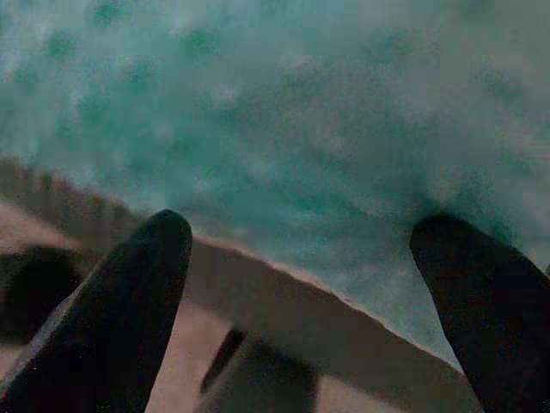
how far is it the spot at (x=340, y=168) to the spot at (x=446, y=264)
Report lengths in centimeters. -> 3.3 centimeters
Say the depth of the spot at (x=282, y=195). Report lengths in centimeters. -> 9.4 centimeters
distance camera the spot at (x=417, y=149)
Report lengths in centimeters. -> 7.8 centimeters
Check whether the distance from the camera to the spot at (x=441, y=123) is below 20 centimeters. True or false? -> true
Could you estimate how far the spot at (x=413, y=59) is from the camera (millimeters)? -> 69 millimeters
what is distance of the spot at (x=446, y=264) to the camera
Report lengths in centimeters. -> 8.0 centimeters
